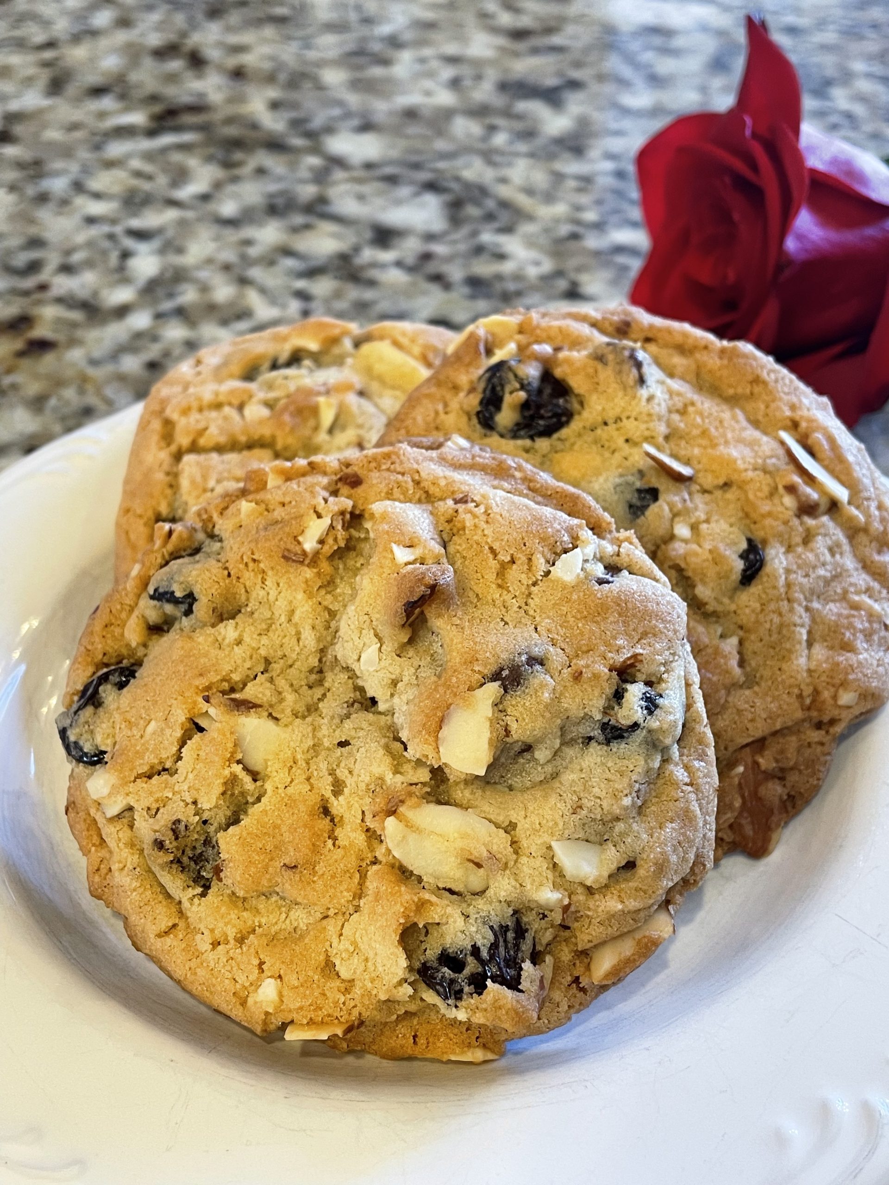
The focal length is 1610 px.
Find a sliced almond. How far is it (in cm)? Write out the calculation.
Location: (447, 845)
Edge pixels: (383, 825), (505, 863)
Size in the image = sqrt((505 - 383)^2 + (863 - 825)^2) = 128 px
True size ≈ 1.7 cm
Distance from the camera = focal length * true size / size in the image = 1610 * 1.7 / 128 = 21.4 cm
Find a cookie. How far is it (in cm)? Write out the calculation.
Location: (390, 754)
Edge pixels: (58, 720), (712, 782)
Size in the image = sqrt((712 - 58)^2 + (782 - 720)^2) = 657 px
True size ≈ 8.9 cm
Distance from the camera = focal length * true size / size in the image = 1610 * 8.9 / 657 = 21.8 cm
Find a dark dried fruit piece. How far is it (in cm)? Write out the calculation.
Location: (480, 963)
Edge pixels: (427, 986), (532, 940)
Size in the image = sqrt((532 - 427)^2 + (986 - 940)^2) = 115 px
True size ≈ 1.5 cm
Distance from the camera = focal length * true size / size in the image = 1610 * 1.5 / 115 = 21.0 cm
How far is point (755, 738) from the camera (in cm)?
24.0
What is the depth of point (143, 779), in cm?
22.1
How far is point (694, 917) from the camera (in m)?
0.237
